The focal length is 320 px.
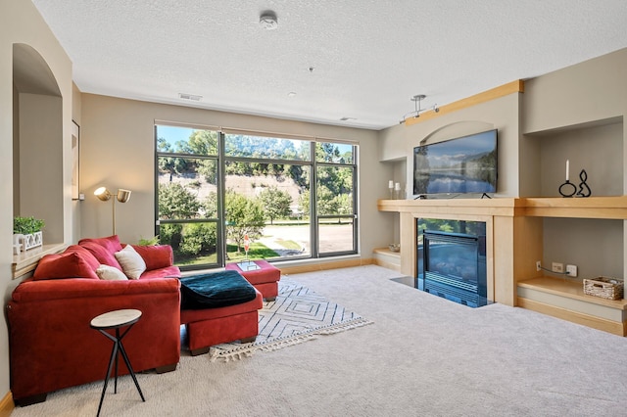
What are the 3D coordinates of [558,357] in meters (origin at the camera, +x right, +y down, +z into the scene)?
(1.99, 1.21, 2.59)

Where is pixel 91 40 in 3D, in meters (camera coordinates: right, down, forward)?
(-2.00, -1.52, 2.89)

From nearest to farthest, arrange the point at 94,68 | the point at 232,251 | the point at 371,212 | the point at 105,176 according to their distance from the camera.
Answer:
the point at 94,68
the point at 105,176
the point at 232,251
the point at 371,212

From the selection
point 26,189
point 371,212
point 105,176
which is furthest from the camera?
point 371,212

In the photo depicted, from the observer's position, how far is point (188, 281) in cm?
334

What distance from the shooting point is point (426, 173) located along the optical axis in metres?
5.25

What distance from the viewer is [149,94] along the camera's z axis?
4.32m

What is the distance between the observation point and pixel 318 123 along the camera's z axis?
591cm

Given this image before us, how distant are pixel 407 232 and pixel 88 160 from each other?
4870mm

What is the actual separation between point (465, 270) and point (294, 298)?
2437 millimetres

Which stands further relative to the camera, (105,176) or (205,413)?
(105,176)

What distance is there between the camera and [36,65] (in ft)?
8.56

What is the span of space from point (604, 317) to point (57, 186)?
5378 millimetres

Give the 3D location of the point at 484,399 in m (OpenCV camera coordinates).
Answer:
(1.10, 1.23, 2.06)

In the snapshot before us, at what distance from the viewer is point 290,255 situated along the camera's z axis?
5840mm

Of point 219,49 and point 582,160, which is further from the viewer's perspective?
point 582,160

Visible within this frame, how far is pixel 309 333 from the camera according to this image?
10.1ft

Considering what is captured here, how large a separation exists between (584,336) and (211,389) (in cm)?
334

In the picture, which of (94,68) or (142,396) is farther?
(94,68)

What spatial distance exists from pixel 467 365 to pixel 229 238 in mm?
3863

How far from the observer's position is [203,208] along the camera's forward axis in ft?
16.5

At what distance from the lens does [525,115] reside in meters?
3.94

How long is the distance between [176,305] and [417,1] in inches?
113
